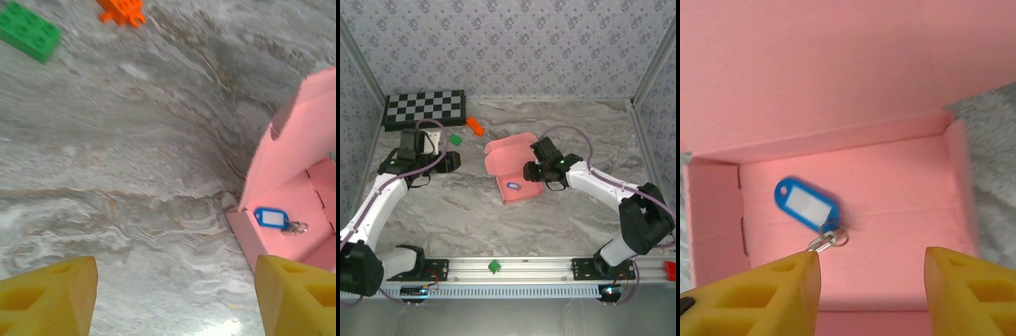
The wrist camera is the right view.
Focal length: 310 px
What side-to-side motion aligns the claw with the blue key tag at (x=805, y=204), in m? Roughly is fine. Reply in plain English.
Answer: About 0.04 m left.
